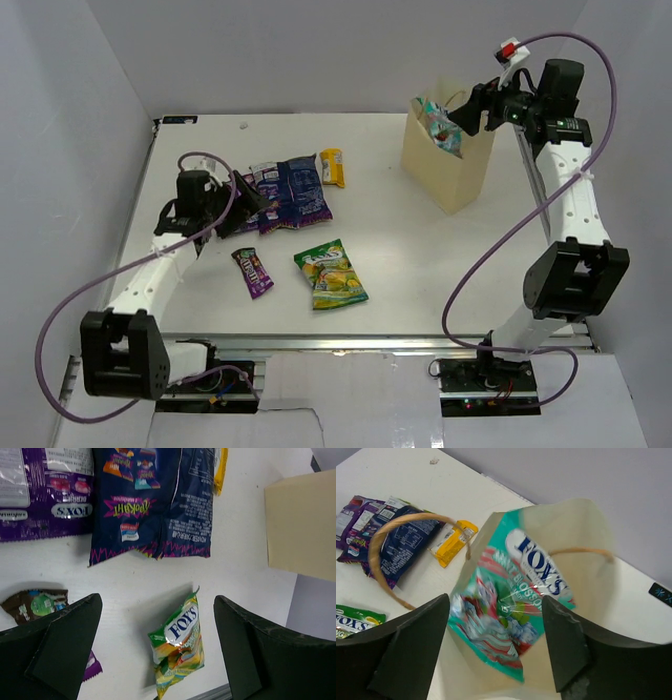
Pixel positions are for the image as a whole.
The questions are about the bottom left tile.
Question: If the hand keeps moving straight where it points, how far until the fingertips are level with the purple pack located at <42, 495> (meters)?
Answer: about 0.093 m

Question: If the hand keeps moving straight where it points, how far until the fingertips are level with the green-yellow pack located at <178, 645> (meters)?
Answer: about 0.033 m

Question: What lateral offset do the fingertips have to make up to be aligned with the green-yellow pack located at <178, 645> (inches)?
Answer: right by 1.1 in

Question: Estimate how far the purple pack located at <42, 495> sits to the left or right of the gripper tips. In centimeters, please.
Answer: left by 10.7 cm

